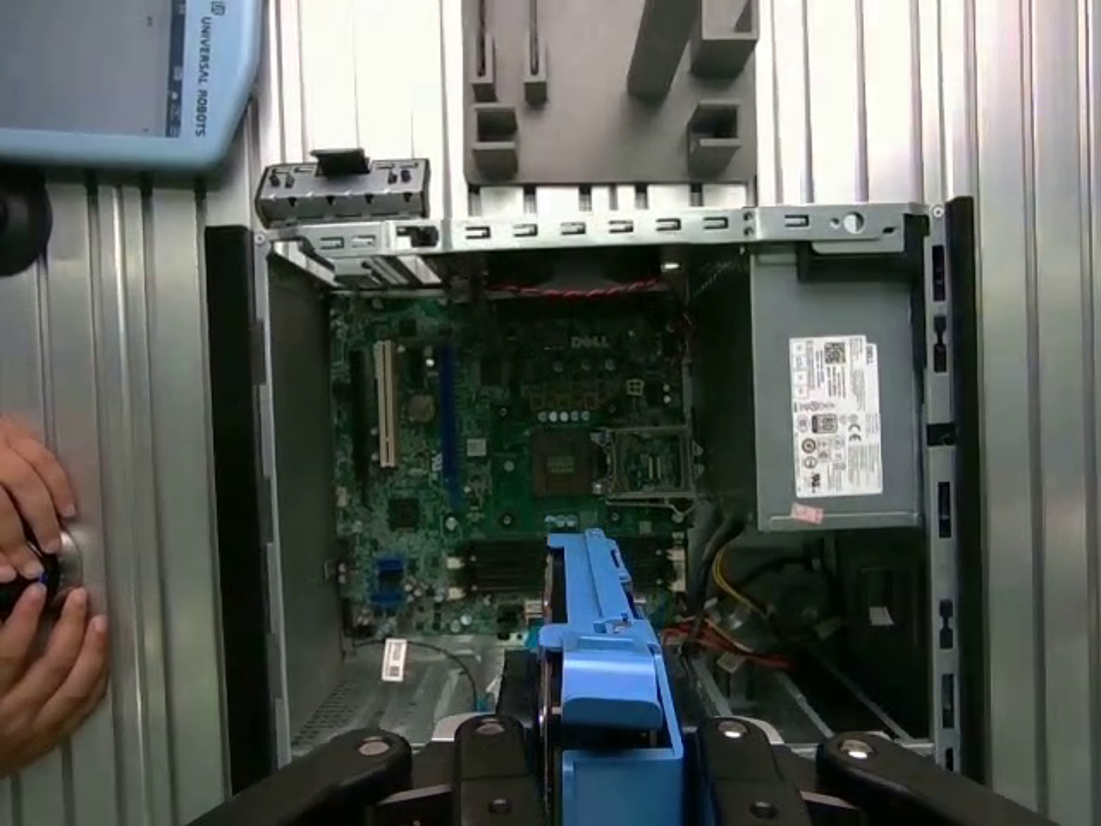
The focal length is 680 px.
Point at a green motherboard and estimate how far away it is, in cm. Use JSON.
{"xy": [506, 422], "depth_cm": 46.8}
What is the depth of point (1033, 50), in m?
0.480
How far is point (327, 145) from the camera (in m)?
0.482
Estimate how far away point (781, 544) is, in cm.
47.9
